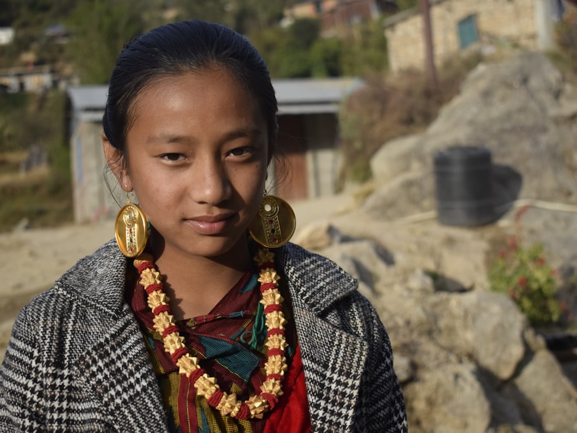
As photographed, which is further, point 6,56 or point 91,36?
point 6,56

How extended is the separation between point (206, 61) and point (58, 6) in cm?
5221

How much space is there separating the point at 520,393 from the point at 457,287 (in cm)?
193

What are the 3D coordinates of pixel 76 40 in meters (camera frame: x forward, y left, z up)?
(21.89, 7.38, 6.13)

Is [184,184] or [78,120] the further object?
[78,120]

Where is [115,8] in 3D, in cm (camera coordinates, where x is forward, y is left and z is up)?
(2321, 641, 768)

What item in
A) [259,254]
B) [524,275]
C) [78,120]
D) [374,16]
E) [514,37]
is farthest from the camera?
[374,16]

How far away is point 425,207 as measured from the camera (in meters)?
8.51

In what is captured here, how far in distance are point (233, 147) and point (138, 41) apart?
0.32m

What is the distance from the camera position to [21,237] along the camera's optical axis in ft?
35.7

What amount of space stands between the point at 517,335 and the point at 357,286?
281 centimetres

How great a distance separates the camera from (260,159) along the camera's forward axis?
1354 millimetres

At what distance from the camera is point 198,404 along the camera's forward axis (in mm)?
1340

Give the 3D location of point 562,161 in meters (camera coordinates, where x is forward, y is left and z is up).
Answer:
(9.15, -4.01, 0.81)

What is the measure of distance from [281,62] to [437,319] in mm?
27817

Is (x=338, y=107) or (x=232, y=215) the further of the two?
(x=338, y=107)

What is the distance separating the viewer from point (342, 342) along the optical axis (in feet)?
4.73

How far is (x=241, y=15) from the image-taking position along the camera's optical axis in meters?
46.1

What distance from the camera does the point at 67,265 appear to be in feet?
23.4

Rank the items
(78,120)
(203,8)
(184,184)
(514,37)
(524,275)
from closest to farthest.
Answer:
(184,184)
(524,275)
(78,120)
(514,37)
(203,8)

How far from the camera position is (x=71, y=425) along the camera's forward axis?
1.25m

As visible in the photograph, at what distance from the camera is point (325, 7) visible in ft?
169

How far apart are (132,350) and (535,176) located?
853 cm
